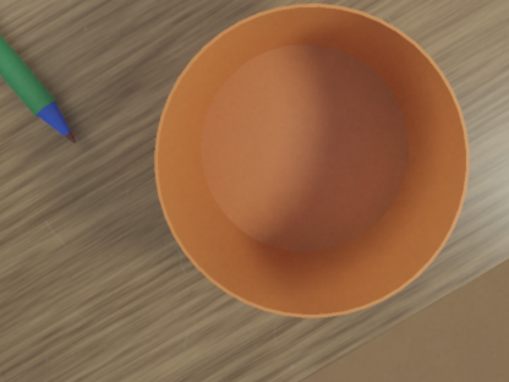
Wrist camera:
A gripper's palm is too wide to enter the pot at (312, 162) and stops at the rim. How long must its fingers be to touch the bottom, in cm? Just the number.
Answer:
10.0
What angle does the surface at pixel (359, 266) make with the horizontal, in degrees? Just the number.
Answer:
85
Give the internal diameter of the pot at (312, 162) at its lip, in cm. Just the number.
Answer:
15.0
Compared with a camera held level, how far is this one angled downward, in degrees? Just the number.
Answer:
82
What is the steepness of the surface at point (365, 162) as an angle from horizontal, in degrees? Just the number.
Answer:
0
